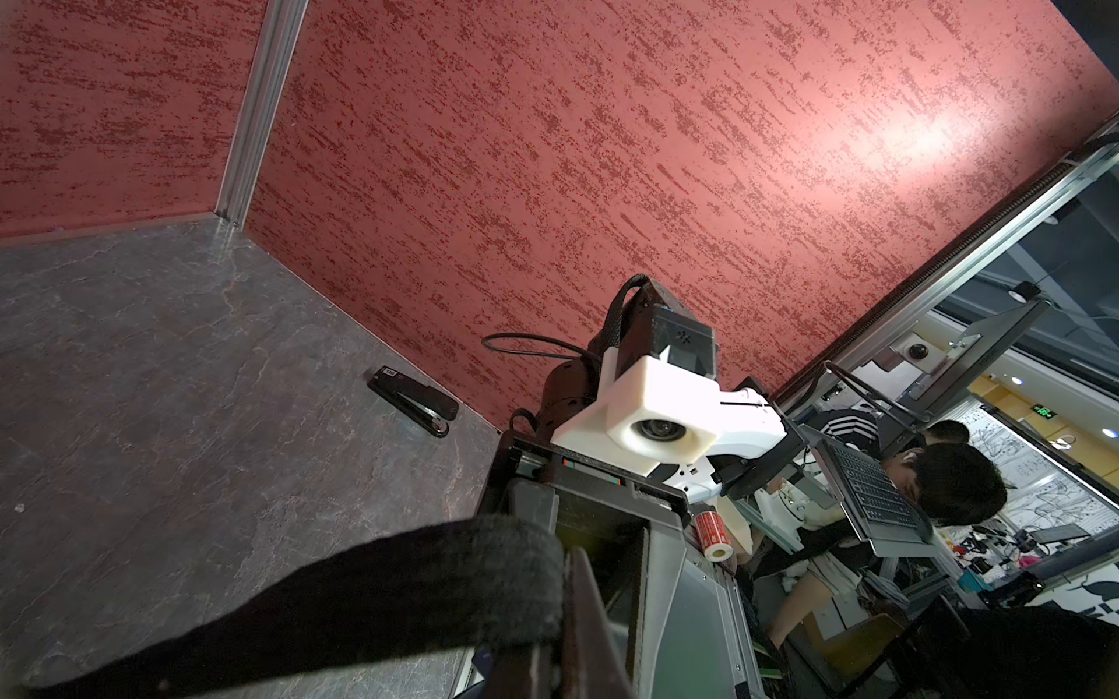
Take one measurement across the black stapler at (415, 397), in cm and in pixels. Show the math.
True span ≈ 14.2 cm
Edge pixels: (376, 371), (449, 420)
Span in pixels = √((449 − 376)² + (420 − 371)²) = 88 px
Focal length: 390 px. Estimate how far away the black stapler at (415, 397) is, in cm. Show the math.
Distance from the camera = focal length × true span ÷ span in pixels = 390 × 14.2 ÷ 88 = 62.9 cm
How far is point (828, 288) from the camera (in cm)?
63.9
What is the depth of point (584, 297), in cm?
71.1
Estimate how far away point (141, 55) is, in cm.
49.7
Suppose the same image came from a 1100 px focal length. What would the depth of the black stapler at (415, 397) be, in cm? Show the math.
Distance from the camera = focal length × true span ÷ span in pixels = 1100 × 14.2 ÷ 88 = 177.5 cm
